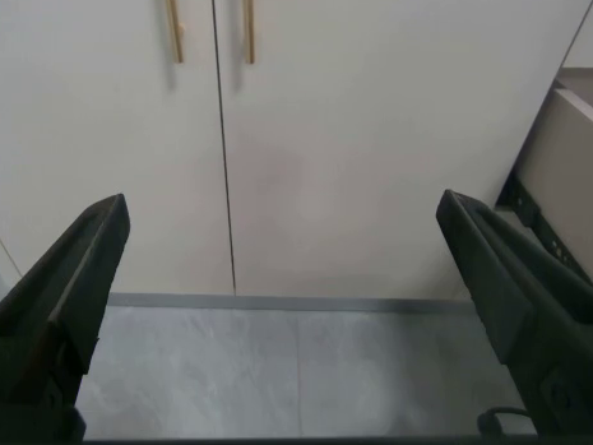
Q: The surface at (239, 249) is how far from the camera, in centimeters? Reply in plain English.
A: The surface at (239, 249) lies at roughly 65.8 centimeters from the camera.
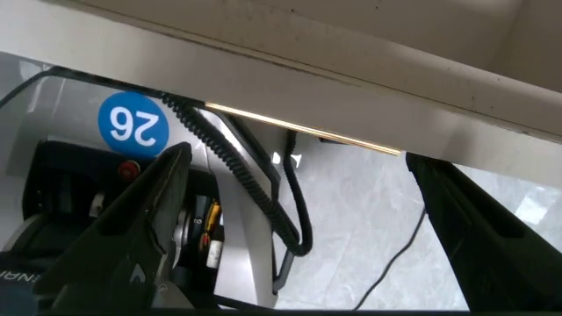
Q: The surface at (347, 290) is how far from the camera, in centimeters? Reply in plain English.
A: The surface at (347, 290) lies at roughly 90.9 centimeters from the camera.
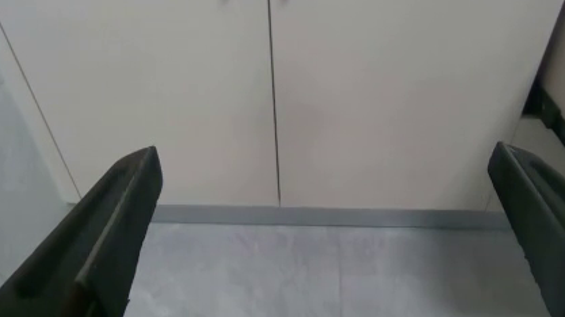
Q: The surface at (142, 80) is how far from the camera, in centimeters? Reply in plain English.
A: The surface at (142, 80) lies at roughly 67.1 centimeters from the camera.
